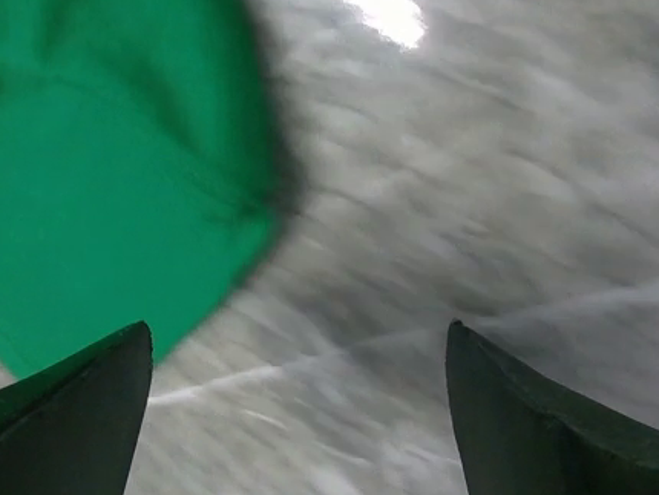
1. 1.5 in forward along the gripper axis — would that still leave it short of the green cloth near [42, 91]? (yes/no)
Yes
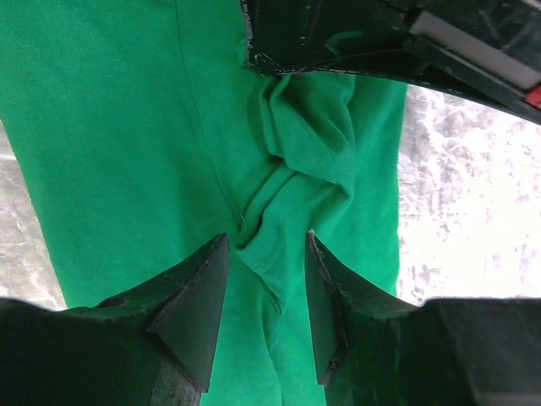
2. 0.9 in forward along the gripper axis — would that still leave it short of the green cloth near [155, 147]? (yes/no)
Yes
